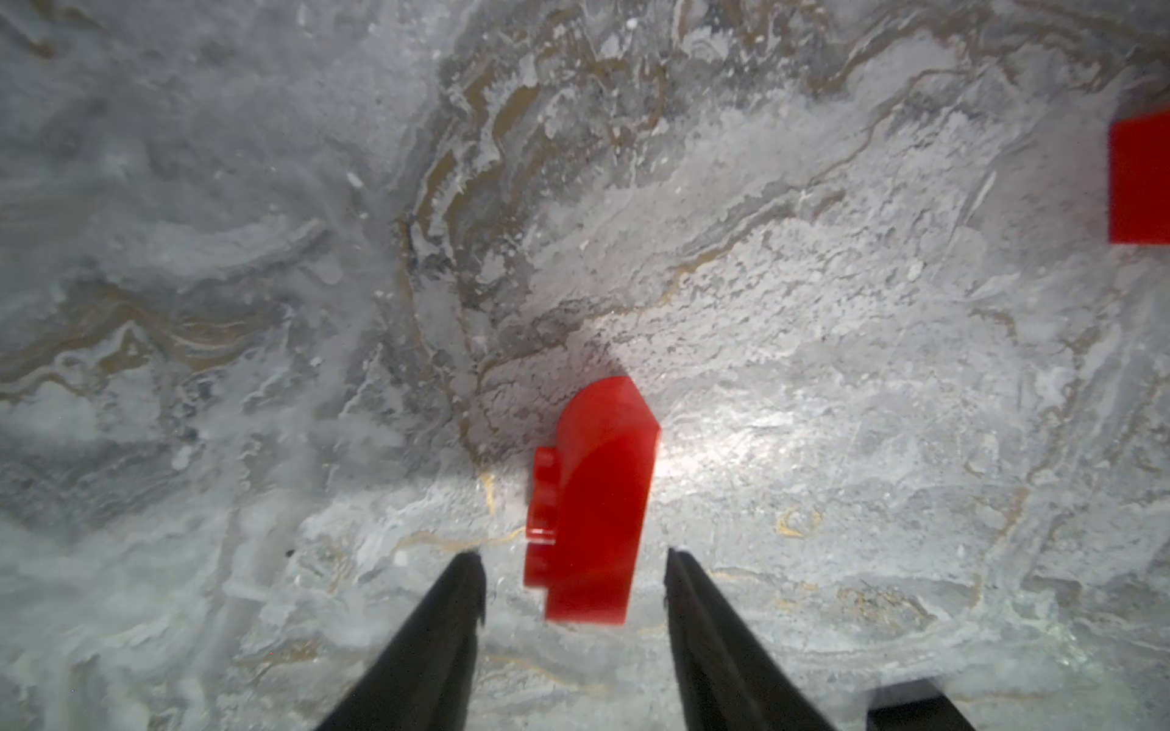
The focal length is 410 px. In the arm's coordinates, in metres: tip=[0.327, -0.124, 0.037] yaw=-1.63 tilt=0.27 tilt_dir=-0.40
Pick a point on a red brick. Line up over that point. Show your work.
Red brick: at (595, 493)
Spot straight below the gripper: (576, 577)
Error right in the image ≈ 0.003 m
Error up in the image ≈ 0.023 m
Image right, in the arm's axes = (cos(yaw), sin(yaw)) = (cos(-1.63), sin(-1.63)) = (-0.059, -0.998)
Image up, in the arm's axes = (-sin(yaw), cos(yaw)) = (0.998, -0.059)
Move = error right · image right + error up · image up = 0.003 · (-0.059, -0.998) + 0.023 · (0.998, -0.059) = (0.023, -0.004) m
Target = tip + move = (0.327, -0.124) + (0.023, -0.004) = (0.350, -0.128) m
Length of the move = √(0.023² + (-0.004)²) = 0.023 m
Lined up before moving (within 0.02 m)? 0.023 ≥ 0.02, so no
